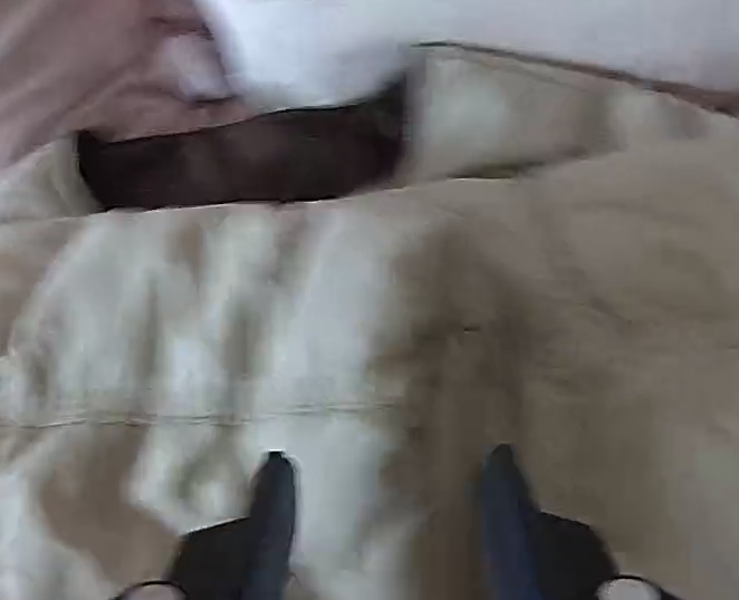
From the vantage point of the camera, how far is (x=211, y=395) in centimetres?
17.1

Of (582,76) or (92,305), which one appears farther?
(582,76)

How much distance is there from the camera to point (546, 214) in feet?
0.650

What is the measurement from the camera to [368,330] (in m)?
0.160

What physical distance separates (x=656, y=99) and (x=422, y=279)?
175mm

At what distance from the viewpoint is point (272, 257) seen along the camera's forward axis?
0.180 metres

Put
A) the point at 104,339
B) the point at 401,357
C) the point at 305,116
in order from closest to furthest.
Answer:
the point at 401,357
the point at 104,339
the point at 305,116

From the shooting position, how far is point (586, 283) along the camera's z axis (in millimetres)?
180

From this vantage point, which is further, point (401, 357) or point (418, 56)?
point (418, 56)

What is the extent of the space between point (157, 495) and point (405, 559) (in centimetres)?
6.7

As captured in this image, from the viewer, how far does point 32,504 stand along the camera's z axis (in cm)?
16.4

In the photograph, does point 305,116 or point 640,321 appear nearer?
point 640,321

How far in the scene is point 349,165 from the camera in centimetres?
30.9

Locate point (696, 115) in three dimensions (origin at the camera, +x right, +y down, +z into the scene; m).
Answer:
(0.138, -0.078, 0.260)

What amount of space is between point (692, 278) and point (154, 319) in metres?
0.149

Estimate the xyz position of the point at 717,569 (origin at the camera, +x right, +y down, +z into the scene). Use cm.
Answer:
(7.7, 6.0, 13.0)

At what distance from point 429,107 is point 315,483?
0.190 meters

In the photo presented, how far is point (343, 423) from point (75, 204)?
0.791 ft

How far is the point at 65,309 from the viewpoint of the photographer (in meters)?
0.193

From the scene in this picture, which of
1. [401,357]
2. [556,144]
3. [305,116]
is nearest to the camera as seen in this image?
[401,357]

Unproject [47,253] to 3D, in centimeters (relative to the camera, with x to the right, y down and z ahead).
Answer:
(-10.8, -1.5, 21.2)

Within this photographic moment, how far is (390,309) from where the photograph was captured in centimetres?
16.0

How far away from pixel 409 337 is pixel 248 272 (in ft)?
0.162
